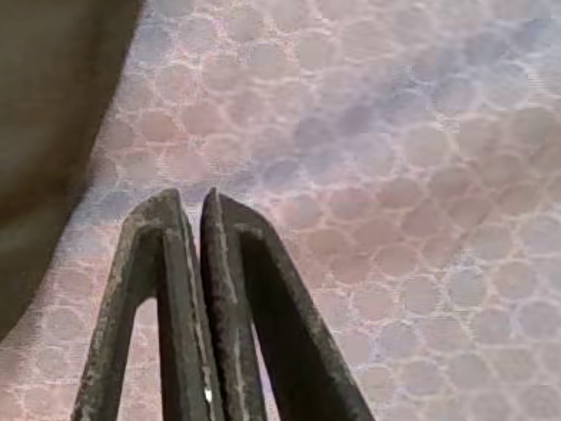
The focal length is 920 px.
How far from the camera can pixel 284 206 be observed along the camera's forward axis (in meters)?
0.17

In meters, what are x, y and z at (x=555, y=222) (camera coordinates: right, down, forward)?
(0.046, 0.002, 0.167)

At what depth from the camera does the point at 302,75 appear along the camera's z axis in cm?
16.7

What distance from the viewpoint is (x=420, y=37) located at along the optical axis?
0.16 meters

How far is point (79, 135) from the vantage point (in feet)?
0.54

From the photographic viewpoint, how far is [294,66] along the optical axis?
0.17 meters

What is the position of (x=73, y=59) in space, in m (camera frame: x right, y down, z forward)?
(-0.037, -0.027, 0.160)

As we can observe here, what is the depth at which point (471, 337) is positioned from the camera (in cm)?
17.4

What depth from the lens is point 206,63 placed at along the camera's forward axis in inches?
6.67

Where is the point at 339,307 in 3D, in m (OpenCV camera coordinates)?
(0.010, 0.018, 0.176)

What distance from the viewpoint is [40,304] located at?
181 mm

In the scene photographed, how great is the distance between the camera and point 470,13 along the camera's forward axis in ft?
0.53
